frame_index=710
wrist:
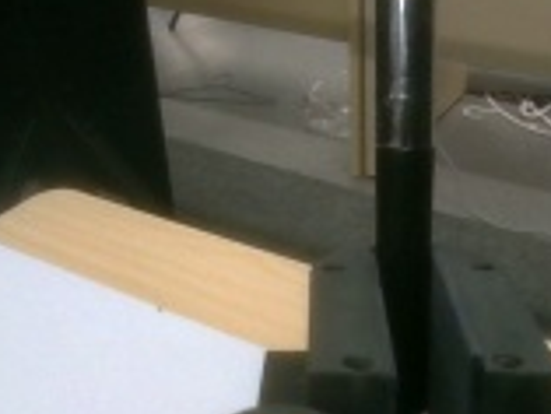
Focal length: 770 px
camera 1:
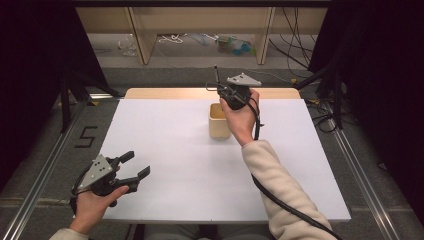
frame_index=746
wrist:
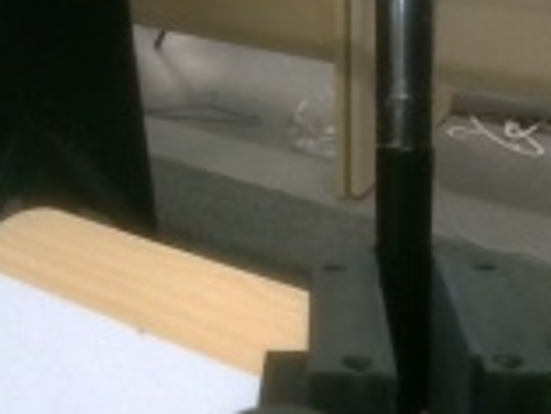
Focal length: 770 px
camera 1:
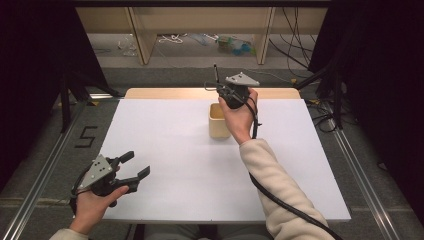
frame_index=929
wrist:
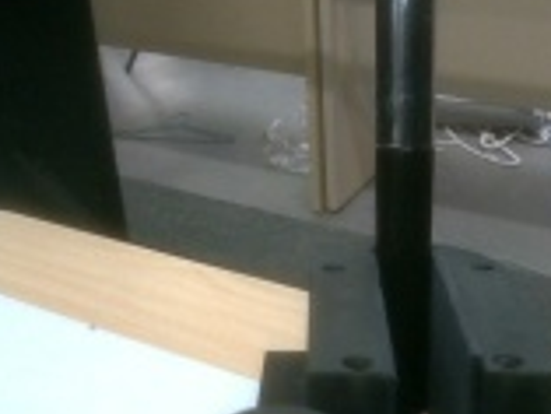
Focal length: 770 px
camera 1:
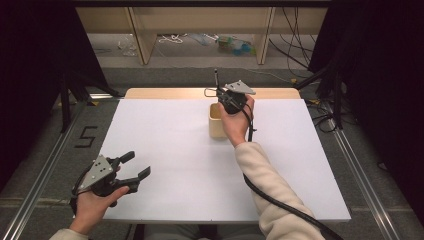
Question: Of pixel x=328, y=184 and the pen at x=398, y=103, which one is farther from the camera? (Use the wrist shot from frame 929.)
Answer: pixel x=328, y=184

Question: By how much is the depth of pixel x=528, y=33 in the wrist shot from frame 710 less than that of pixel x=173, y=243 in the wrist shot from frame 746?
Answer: 0.8 feet

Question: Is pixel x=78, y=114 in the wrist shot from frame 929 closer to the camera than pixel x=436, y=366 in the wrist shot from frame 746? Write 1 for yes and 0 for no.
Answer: 0

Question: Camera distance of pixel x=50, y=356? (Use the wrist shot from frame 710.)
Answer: 1.4 feet

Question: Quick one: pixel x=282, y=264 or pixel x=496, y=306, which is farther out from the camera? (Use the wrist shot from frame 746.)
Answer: pixel x=282, y=264

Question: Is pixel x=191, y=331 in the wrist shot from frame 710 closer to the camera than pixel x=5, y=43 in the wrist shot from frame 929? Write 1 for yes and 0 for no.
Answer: 1

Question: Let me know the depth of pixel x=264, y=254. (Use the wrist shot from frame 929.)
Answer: 5.8 feet

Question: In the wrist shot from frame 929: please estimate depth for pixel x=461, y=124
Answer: 7.4 feet

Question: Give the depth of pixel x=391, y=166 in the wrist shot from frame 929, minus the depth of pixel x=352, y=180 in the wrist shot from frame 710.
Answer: -6.0 feet

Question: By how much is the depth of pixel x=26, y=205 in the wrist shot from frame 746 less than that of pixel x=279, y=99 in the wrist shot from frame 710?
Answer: 3.0 feet

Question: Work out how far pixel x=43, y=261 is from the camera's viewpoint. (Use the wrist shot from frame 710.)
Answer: 1.7 feet

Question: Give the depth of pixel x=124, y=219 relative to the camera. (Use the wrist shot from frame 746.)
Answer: 4.9 feet

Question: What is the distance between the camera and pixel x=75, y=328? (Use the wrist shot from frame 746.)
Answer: 1.5 feet

